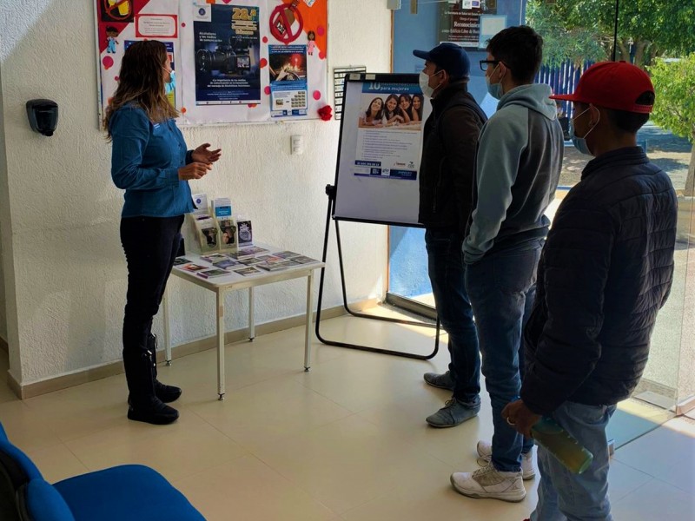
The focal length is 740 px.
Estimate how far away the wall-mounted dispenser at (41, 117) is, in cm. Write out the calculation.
Edge pixels: (42, 98), (42, 135)
True span ≈ 16.7 cm
Span in the image = 135 − 98 = 37 px
Depth = focal length × true span ÷ span in the image = 740 × 16.7 ÷ 37 = 334.0 cm
